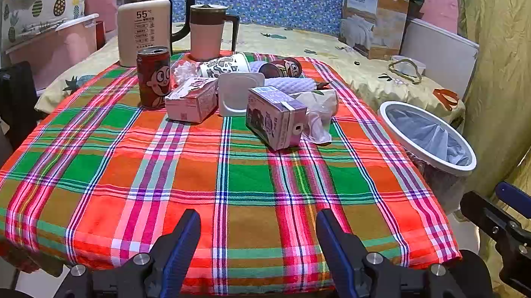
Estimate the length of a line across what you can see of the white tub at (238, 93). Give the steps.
True size ≈ 6.0 cm
Edge pixels: (241, 72), (241, 115)
Size in the image = 115 − 72 = 43 px
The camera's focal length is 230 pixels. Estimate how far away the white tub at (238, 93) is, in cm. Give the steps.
Distance from the camera = focal length × true size / size in the image = 230 × 6.0 / 43 = 32.1 cm
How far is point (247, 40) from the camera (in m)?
1.104
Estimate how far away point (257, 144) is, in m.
0.274
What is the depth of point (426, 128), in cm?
45.9
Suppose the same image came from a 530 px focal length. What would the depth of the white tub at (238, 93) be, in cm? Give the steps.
Distance from the camera = focal length × true size / size in the image = 530 × 6.0 / 43 = 74.0 cm
